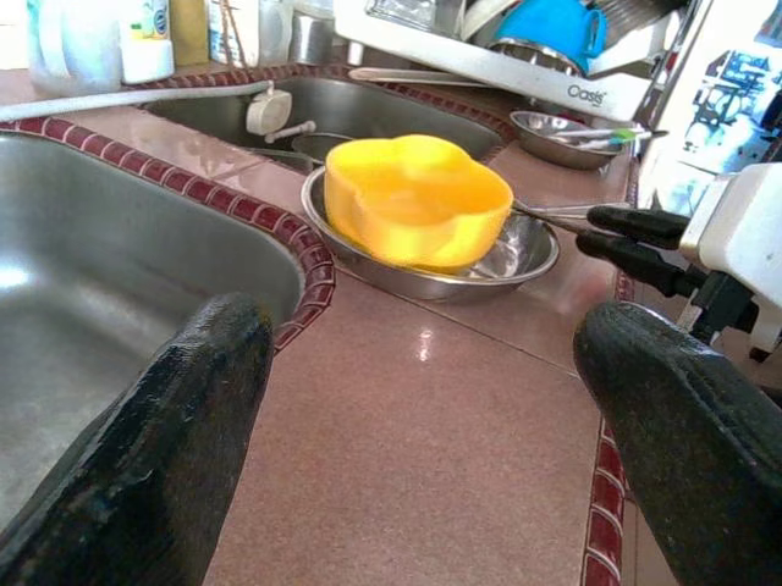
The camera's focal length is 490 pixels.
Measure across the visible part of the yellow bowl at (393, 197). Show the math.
Real size ~ 10.2 cm
Endpoints: (325, 187), (507, 215)
Apparent size = sqrt((507 - 325)**2 + (215 - 187)**2) = 184 px
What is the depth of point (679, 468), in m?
0.07
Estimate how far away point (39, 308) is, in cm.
41.3
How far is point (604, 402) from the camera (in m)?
0.09
